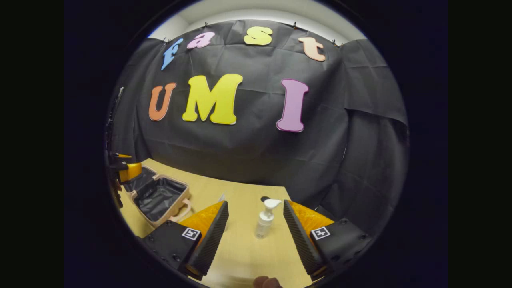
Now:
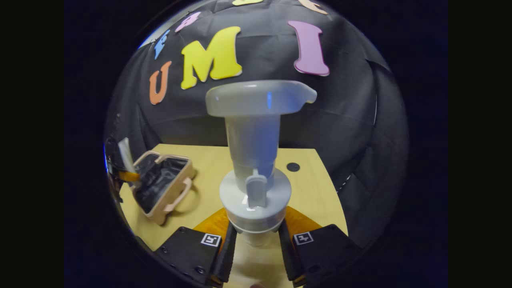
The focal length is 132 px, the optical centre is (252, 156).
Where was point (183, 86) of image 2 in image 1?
[184, 117]
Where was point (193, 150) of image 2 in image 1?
[185, 175]
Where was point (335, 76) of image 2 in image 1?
[309, 130]
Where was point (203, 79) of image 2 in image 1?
[203, 118]
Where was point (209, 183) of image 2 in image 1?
[198, 206]
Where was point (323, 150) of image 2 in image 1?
[291, 188]
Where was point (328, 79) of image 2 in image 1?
[302, 133]
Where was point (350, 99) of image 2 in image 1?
[319, 147]
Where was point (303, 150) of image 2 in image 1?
[275, 187]
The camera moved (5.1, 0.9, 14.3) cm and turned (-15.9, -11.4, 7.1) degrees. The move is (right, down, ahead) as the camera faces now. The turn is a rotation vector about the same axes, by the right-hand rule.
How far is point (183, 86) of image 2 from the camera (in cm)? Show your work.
Match in image 1: (184, 117)
Lens distortion: too large to triangulate
Depth ≈ 55.1 cm
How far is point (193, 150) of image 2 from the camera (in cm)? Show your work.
Match in image 1: (185, 175)
Lens distortion: too large to triangulate
Depth ≈ 69.7 cm
